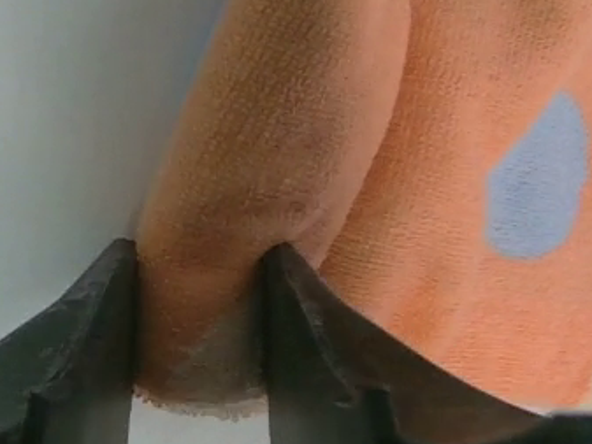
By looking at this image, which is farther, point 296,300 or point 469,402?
point 296,300

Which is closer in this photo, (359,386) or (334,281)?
(359,386)

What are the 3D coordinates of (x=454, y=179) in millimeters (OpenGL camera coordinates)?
(35, 10, -177)

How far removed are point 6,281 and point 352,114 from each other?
0.235 feet

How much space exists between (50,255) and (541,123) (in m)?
0.122

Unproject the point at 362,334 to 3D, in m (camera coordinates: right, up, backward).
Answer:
(0.008, -0.014, -0.098)

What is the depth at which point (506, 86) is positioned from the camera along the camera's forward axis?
178mm

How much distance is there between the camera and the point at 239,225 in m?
0.136

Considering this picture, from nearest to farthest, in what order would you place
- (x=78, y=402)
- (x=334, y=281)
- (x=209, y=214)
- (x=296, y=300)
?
1. (x=78, y=402)
2. (x=296, y=300)
3. (x=209, y=214)
4. (x=334, y=281)

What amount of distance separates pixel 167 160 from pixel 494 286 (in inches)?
3.86

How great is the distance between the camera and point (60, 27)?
132mm

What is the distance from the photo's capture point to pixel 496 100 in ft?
0.583

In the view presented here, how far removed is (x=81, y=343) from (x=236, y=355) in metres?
0.059

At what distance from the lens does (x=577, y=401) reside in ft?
0.743

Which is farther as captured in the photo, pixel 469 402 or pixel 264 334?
pixel 264 334

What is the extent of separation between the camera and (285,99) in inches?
5.15

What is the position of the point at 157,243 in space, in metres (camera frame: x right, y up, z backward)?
(-0.026, -0.004, -0.137)

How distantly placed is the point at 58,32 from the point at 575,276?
15.1 centimetres

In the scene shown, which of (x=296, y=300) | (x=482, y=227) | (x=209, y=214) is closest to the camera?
(x=296, y=300)

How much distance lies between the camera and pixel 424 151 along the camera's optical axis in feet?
0.557

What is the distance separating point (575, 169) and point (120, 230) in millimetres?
121

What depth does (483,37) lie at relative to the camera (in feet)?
0.559

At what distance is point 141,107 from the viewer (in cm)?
14.5
